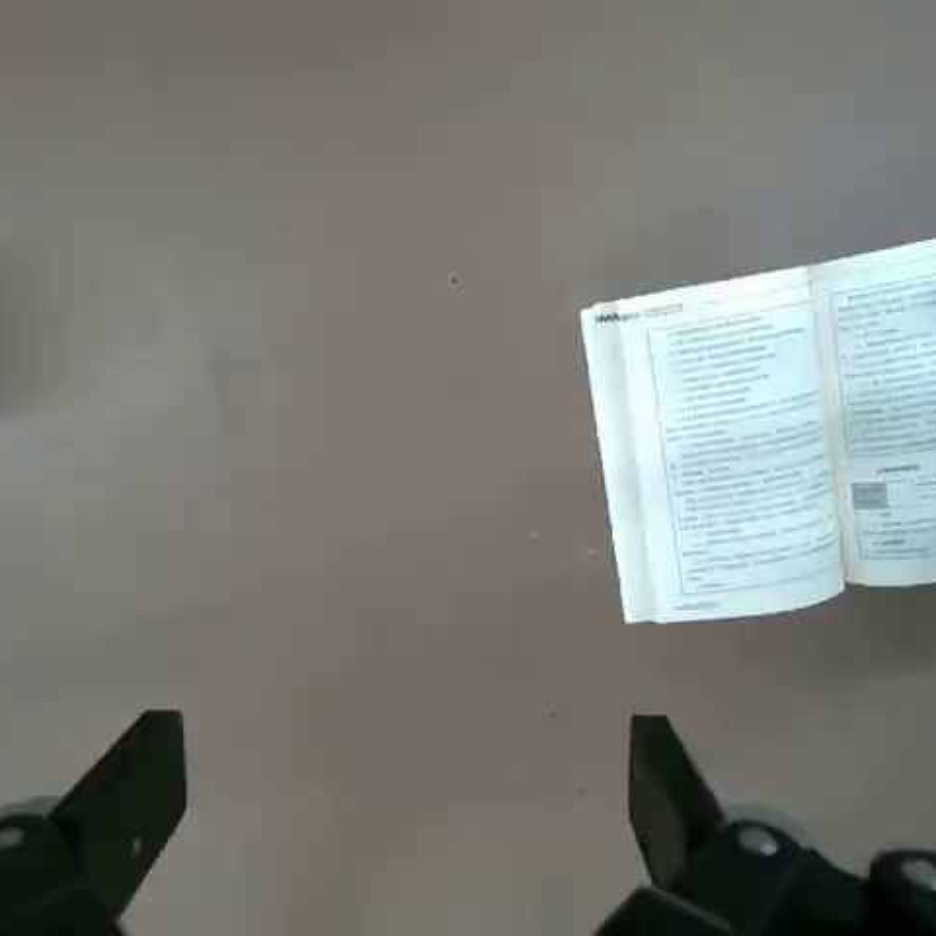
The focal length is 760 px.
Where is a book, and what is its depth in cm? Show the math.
Location: (814, 429)
Opposite edges: (803, 268), (863, 584)
Apparent span = sqrt((863 - 803)**2 + (584 - 268)**2) = 322 px
Physical span ~ 23.8 cm
Distance from the camera = focal length * physical span / apparent span = 760 * 23.8 / 322 = 56.2 cm
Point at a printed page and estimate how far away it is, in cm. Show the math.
Location: (706, 371)
Opposite edges: (693, 287), (741, 615)
Apparent span = sqrt((741 - 693)**2 + (615 - 287)**2) = 331 px
Physical span ~ 23.5 cm
Distance from the camera = focal length * physical span / apparent span = 760 * 23.5 / 331 = 54.0 cm
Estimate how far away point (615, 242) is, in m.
0.53
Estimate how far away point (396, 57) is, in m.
0.51
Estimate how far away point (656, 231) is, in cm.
53.3
